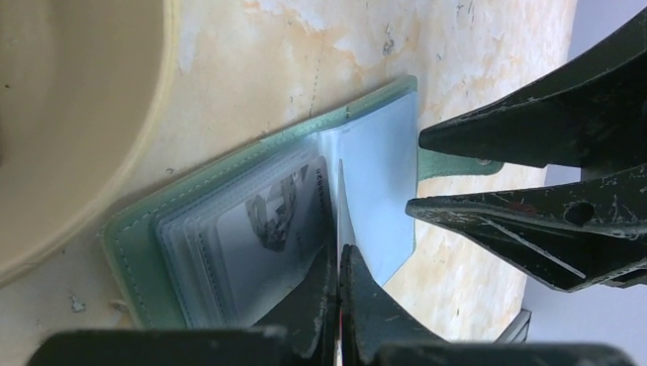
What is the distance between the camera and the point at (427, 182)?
258 millimeters
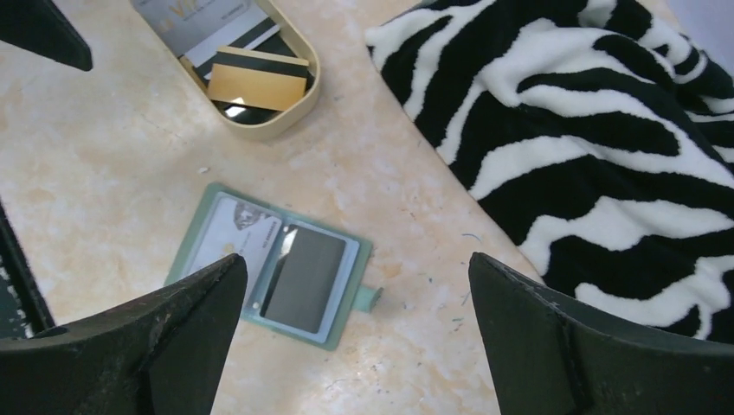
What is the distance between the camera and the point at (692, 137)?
324 millimeters
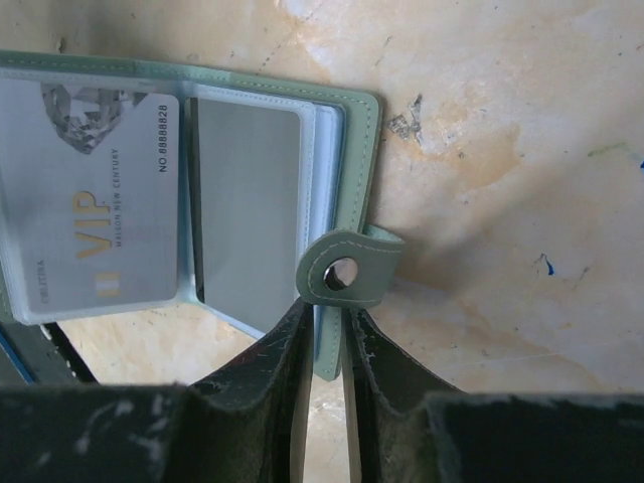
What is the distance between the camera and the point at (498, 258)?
125 millimeters
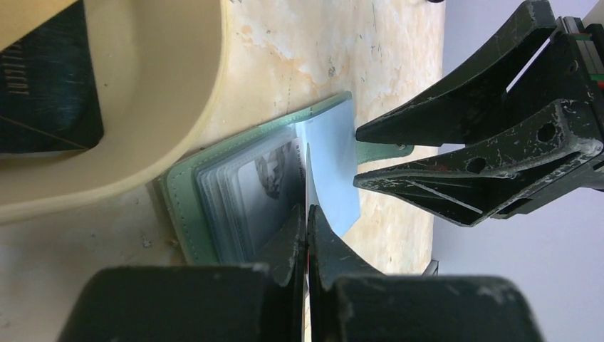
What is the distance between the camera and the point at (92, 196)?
52 millimeters
